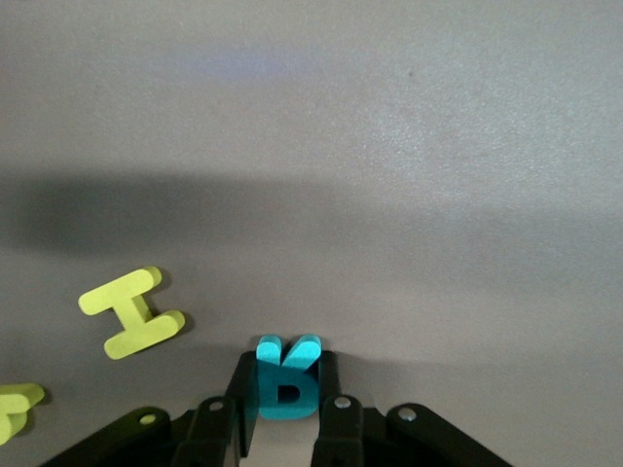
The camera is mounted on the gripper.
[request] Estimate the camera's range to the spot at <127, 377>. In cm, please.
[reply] Close to 15.8 centimeters.
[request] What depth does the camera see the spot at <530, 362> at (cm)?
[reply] The depth is 15.6 centimeters.
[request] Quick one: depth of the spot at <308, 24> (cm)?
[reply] Its depth is about 13.7 centimeters.
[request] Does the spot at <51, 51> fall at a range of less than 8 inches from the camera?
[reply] yes
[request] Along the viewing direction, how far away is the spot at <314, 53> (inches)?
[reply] The spot at <314, 53> sits about 5.4 inches away.
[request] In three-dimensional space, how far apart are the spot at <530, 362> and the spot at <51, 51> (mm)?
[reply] Looks like 224 millimeters.
